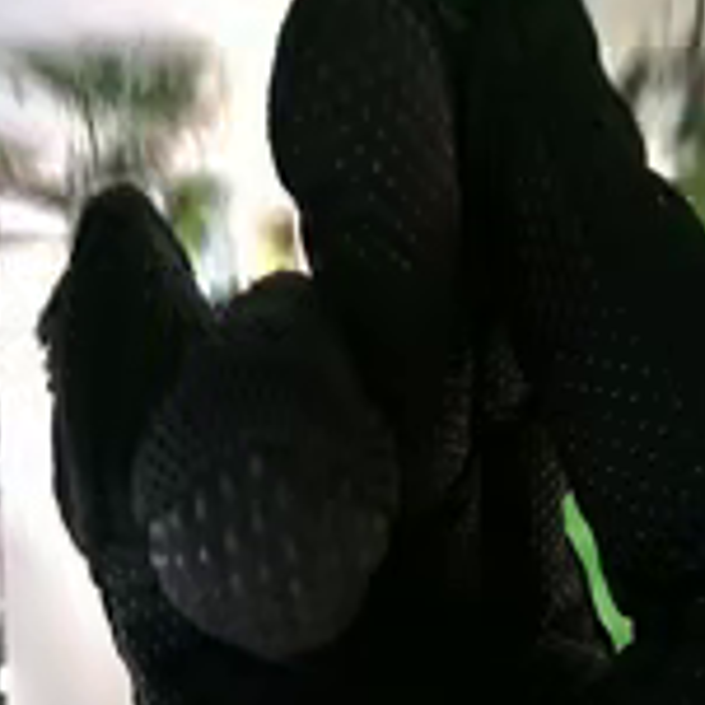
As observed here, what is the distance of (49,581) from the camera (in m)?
3.271

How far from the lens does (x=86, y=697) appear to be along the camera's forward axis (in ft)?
10.447

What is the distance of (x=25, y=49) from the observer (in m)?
0.162

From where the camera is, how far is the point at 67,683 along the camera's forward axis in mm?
3228

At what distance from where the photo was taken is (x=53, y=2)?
0.144 m

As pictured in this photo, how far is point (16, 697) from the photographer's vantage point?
335.7 cm

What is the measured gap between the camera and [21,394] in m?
3.354

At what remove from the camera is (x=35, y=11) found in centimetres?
14.8
